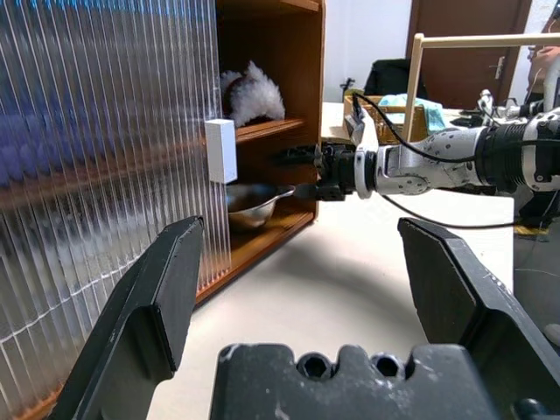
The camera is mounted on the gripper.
point x=304, y=96 depth (from camera): 50 cm
measured depth of point x=242, y=254: 44 cm
point x=158, y=93 observed depth: 28 cm
extra depth of point x=38, y=251 over point x=322, y=360: 17 cm
measured depth of point x=154, y=298: 7 cm
point x=152, y=351 depth value: 7 cm
point x=242, y=254 / point x=322, y=360 distance: 38 cm
estimated 3D distance, point x=38, y=251 to point x=154, y=298: 21 cm
